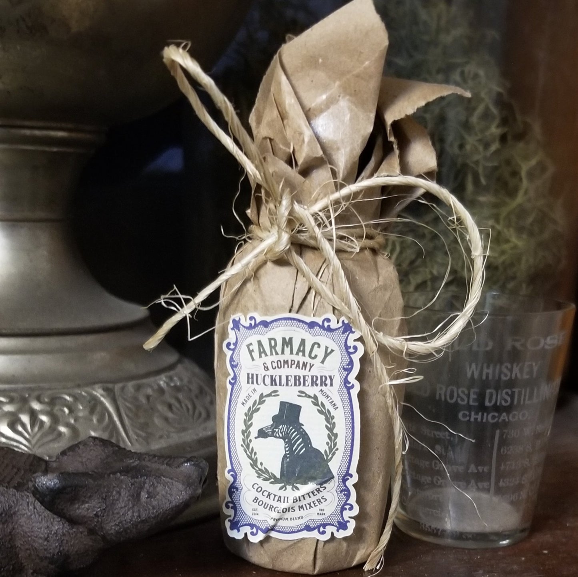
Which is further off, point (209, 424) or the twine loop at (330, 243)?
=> Looks like point (209, 424).
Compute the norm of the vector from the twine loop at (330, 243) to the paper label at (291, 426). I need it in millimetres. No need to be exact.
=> 39 millimetres or so.
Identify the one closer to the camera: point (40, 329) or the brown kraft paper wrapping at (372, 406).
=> The brown kraft paper wrapping at (372, 406), it seems.
